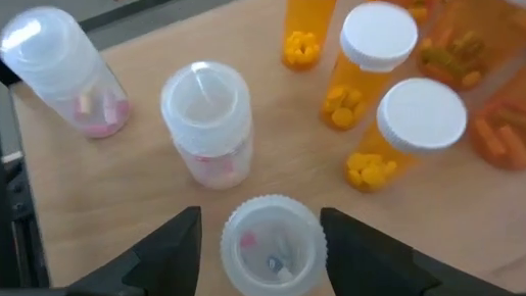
**Question:** On screen, must the bottle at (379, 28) move down or up to reach the white cap at (423, 112)?
**Answer:** Down

**Question:** is the bottle right of my fingertips?
**Answer:** Yes

**Question:** Do your fingertips sit left of the white cap at (423, 112)?
**Answer:** Yes

